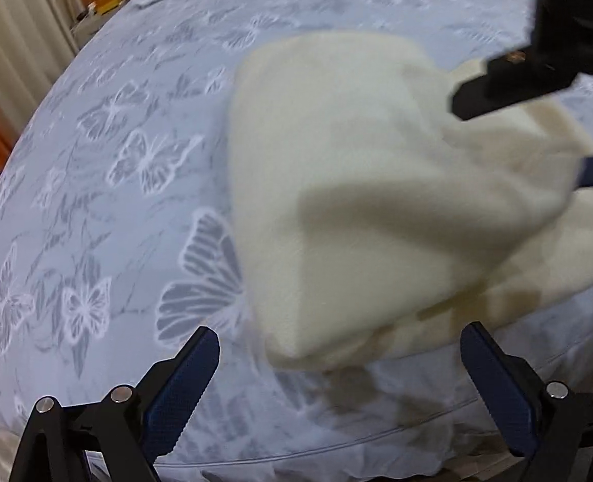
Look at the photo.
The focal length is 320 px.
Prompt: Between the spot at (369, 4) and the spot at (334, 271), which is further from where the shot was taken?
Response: spot at (369, 4)

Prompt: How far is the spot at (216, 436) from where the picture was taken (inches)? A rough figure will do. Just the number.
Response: 7

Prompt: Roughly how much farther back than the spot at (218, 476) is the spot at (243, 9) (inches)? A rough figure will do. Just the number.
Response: 14

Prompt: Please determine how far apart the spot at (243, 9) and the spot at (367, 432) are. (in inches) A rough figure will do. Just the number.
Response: 28

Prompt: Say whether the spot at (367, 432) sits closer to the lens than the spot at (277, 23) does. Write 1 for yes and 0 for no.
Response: 1

